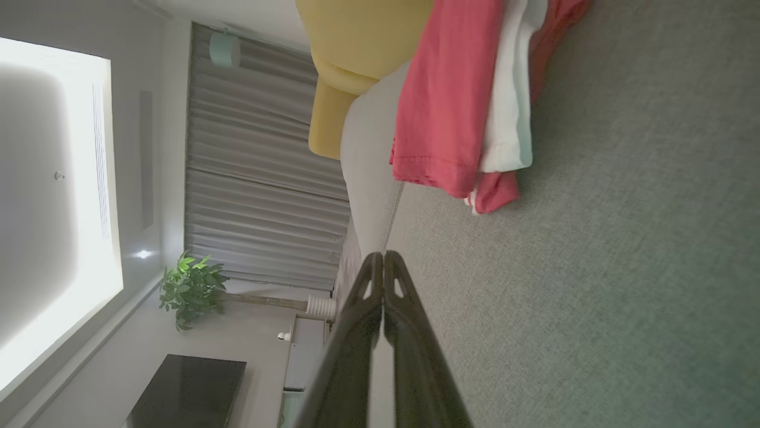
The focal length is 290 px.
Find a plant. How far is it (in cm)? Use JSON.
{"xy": [191, 286], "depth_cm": 309.6}
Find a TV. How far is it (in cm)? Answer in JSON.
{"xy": [188, 396], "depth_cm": 238.7}
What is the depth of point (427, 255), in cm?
27.9
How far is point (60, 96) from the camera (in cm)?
190.7
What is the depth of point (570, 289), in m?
0.137
